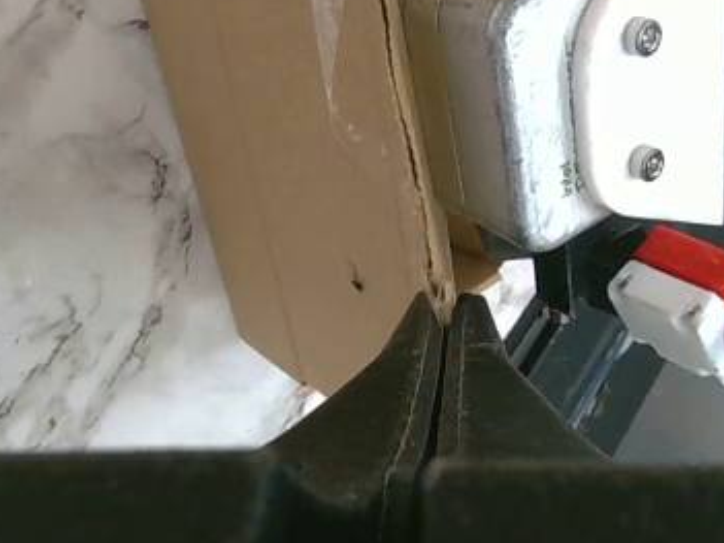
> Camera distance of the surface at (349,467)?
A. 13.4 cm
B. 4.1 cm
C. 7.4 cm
C.
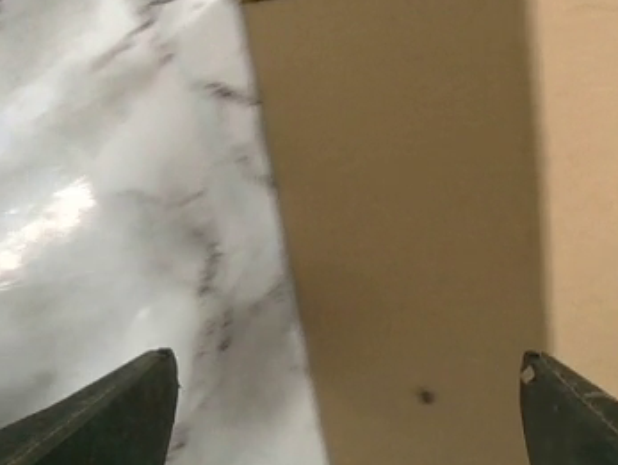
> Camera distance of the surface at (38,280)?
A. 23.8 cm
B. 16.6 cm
B.
